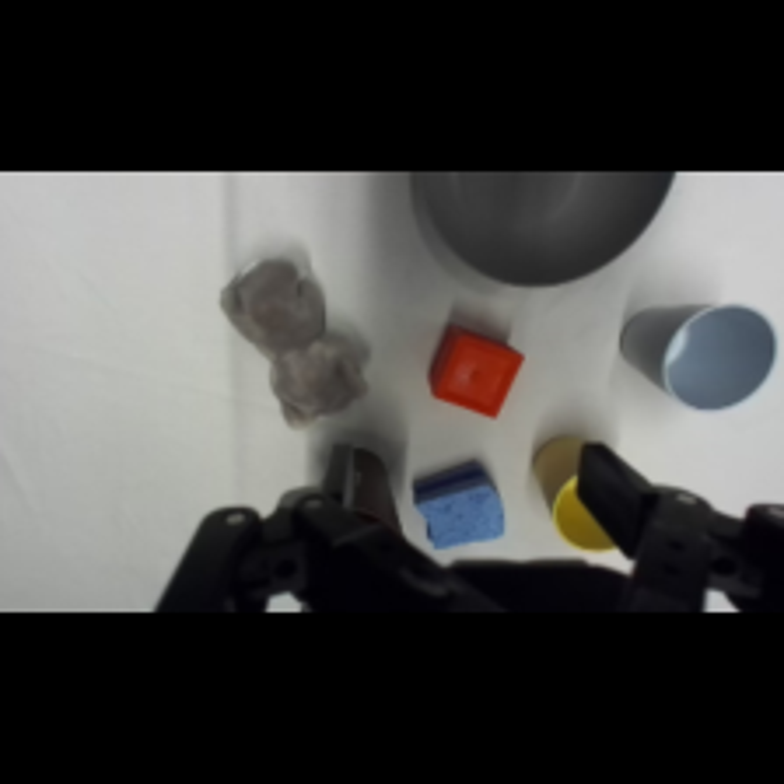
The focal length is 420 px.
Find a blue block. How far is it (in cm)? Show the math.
Location: (460, 509)
Endpoints: (429, 520), (498, 496)
Apparent size = sqrt((498 - 429)^2 + (520 - 496)^2) = 73 px
True size ≈ 6.6 cm
Depth = focal length * true size / apparent size = 420 * 6.6 / 73 = 38.0 cm
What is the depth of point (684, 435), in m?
0.405
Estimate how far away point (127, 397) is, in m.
0.393
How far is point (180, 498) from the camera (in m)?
0.424
